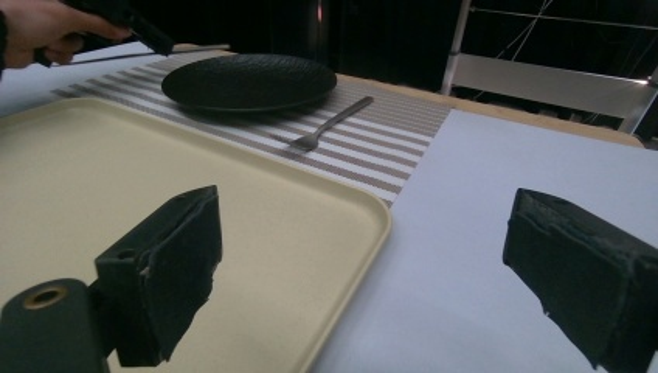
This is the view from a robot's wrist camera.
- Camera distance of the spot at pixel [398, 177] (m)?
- ~0.287 meters.
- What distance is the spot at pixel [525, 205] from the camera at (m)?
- ~0.084 meters.
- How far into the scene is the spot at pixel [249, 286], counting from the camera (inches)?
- ~7.5 inches.
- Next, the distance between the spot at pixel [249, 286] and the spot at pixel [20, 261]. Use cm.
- ~13.9 centimeters.
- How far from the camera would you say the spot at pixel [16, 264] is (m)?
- ~0.197 meters.
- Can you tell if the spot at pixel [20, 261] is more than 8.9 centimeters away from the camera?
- Yes.
